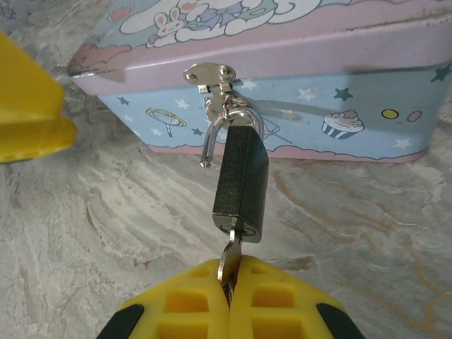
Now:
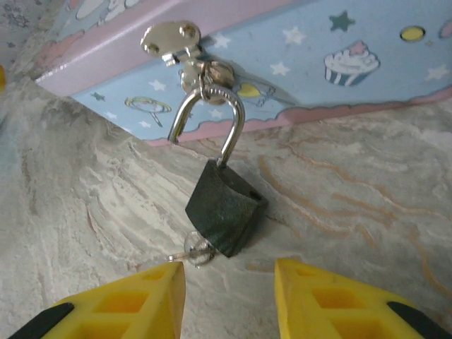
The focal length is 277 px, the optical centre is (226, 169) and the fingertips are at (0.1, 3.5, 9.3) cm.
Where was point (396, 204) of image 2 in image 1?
[393, 218]
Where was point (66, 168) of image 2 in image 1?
[61, 164]
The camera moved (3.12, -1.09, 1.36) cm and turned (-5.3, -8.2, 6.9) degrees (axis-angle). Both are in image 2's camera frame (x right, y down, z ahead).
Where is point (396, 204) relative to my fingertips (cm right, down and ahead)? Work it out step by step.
In image 1: (393, 218)
Lens distortion: small
Without the rotation = (393, 218) rotated by (5.3, 8.2, -6.9) degrees = (454, 171)
Shift in x = 454 − 396 = 58 px
Pixels from centre = 454 − 226 = 228 px
Depth = (focal length × move right − pixels from centre × move ahead) / shift = (277 × 3.12 − 228 × 1.36) / 58 = (864.24 − 310.08) / 58 = 554.16 / 58 = 9.6 cm
Right of the camera = (x − centre x) × depth / focal length = (396 − 226) × 9.6 / 277 = 5.9 cm
Down from the camera = (y − centre y) × depth / focal length = (204 − 169) × 9.6 / 277 = 1.2 cm
Offset = (right, down, depth) − fingertips = (5.9, 1.2, 9.6) − (0.1, 3.5, 9.3) = (5.8, -2.3, 0.3) cm
Between the fingers? no
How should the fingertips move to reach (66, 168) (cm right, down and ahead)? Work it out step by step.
In image 1: (61, 164)
Lens distortion: small
Without the rotation = (61, 164) rotated by (5.3, 8.2, -6.9) degrees = (109, 156)
Shift in x = 109 − 66 = 43 px
Pixels from centre = 109 − 226 = -117 px
Depth = (focal length × move right − pixels from centre × move ahead) / shift = (277 × 3.12 − (-117) × 1.36) / 43 = (864.24 − (-159.12)) / 43 = 1023.36 / 43 = 23.8 cm
Right of the camera ≈ -14.0 cm
Down from the camera ≈ -0.1 cm
Offset = (right, down, depth) − fingertips = (-14.0, -0.1, 23.8) − (0.1, 3.5, 9.3) = (-14.1, -3.6, 14.5) cm
Between the fingers? no
